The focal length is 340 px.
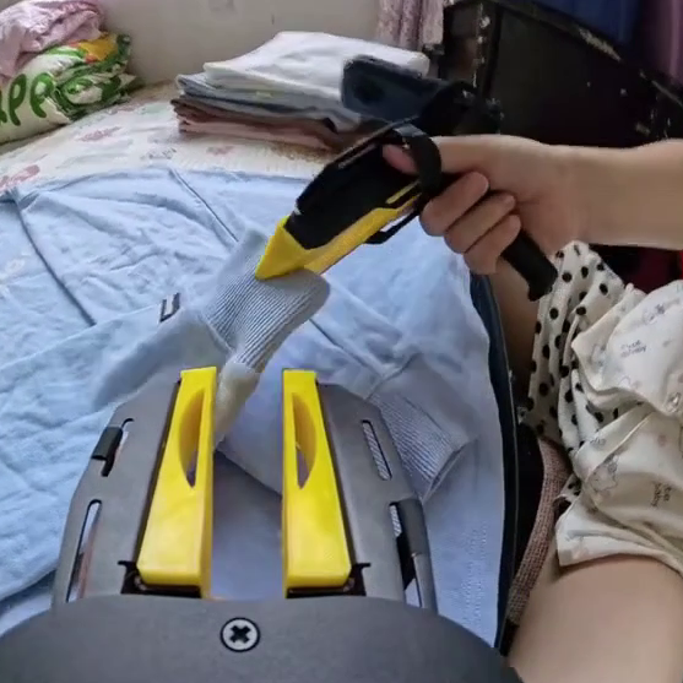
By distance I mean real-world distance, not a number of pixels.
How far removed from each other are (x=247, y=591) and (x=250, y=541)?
0.036 m

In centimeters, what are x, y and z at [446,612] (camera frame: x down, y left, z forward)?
(19.2, -9.1, 20.5)

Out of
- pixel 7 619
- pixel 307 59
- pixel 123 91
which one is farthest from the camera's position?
pixel 123 91

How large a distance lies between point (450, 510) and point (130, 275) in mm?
415

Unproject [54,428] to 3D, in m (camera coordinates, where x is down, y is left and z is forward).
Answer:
(0.077, 0.251, 0.225)

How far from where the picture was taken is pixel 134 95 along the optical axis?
1.271m

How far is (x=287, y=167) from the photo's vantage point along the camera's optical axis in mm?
632

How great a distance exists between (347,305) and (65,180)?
62.3cm

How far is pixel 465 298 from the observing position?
1.331 ft

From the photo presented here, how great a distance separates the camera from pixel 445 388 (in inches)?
12.58

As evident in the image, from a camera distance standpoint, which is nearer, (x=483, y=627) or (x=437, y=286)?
(x=483, y=627)

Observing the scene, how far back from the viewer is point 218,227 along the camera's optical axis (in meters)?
0.429

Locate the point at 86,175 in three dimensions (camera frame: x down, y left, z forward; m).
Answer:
(-0.345, 0.476, 0.506)

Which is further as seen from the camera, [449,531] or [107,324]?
[107,324]

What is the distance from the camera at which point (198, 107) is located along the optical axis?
2.326ft

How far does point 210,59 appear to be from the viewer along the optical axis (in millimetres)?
1316

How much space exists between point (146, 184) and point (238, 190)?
0.559 feet

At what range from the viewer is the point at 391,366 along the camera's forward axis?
0.322 metres

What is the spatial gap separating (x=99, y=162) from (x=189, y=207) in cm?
45.5

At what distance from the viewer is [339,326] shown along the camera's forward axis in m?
0.348

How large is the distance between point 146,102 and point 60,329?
1450mm

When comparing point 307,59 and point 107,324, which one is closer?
point 107,324

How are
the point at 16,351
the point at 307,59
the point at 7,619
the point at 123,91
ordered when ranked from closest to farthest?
the point at 7,619 < the point at 16,351 < the point at 307,59 < the point at 123,91
